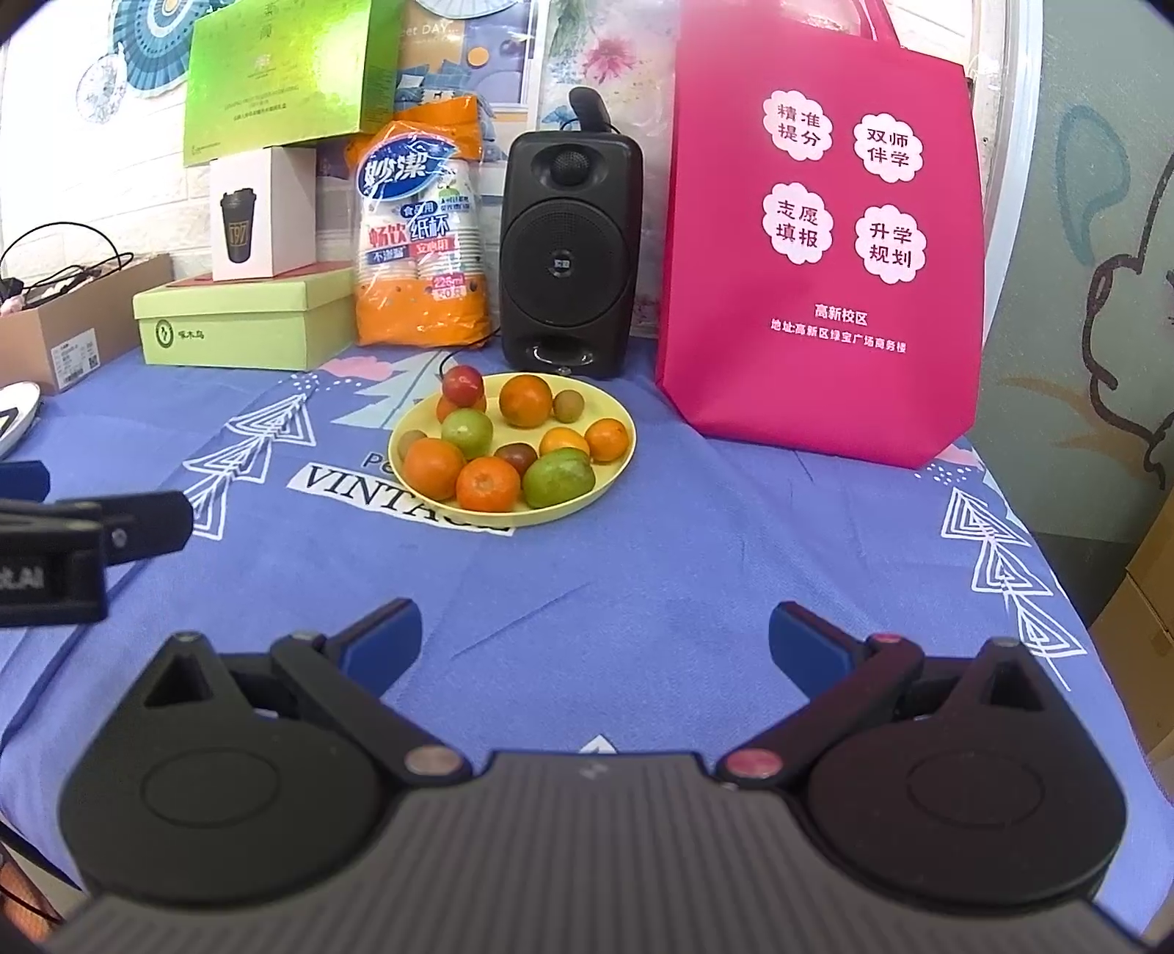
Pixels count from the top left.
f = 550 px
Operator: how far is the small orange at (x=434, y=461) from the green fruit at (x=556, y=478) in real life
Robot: I'd say 8.3 cm.
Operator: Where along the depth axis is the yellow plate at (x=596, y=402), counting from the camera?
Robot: Approximately 45.4 cm.
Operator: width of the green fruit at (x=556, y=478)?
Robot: 3.2 cm, roughly.
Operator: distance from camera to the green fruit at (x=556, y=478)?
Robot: Depth: 34.3 cm.
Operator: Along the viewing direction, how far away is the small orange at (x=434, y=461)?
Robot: The depth is 35.0 cm.
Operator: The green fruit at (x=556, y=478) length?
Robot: 4.6 cm, roughly.
